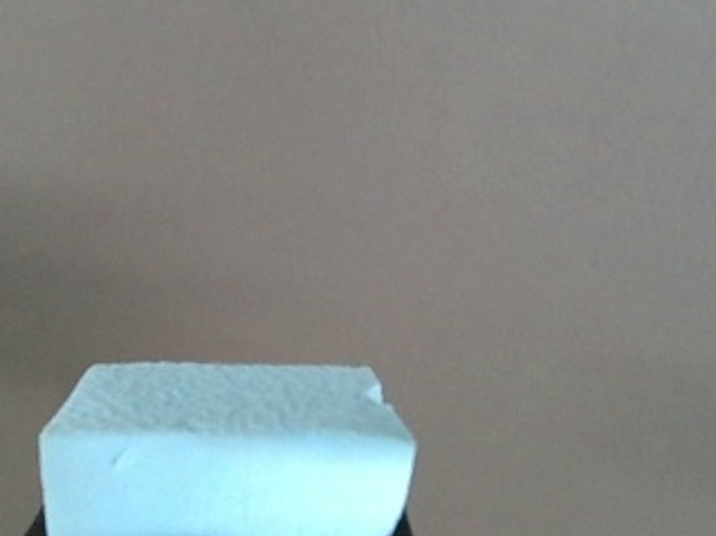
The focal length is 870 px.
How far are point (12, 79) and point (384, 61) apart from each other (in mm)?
211

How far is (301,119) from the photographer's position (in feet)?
1.615

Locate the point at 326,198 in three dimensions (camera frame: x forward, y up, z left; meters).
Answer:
(0.507, 0.041, 0.019)

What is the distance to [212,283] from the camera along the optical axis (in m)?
0.516

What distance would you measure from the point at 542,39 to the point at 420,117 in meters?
0.079

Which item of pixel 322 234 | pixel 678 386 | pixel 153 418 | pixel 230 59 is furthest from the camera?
pixel 678 386

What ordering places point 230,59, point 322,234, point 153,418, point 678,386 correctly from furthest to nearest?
point 678,386
point 322,234
point 230,59
point 153,418

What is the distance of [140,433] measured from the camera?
0.448 ft

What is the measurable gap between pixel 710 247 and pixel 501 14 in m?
0.188

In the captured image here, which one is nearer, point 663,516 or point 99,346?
point 99,346

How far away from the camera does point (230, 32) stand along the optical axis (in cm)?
47.4

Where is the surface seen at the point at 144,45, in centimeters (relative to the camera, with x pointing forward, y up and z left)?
(47.2, 12.4, 11.9)

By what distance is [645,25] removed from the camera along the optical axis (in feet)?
1.621

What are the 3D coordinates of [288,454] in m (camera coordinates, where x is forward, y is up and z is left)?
(0.141, -0.030, 0.011)

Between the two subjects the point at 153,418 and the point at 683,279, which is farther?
the point at 683,279

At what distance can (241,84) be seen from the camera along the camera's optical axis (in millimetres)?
483

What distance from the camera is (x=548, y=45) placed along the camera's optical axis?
1.616 feet

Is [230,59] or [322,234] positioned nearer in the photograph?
[230,59]

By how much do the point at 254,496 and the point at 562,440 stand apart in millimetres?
454

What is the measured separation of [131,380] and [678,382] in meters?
0.470

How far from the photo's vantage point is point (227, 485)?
14.1cm

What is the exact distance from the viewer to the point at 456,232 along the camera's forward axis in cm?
52.0

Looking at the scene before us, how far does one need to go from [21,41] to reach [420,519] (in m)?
0.384
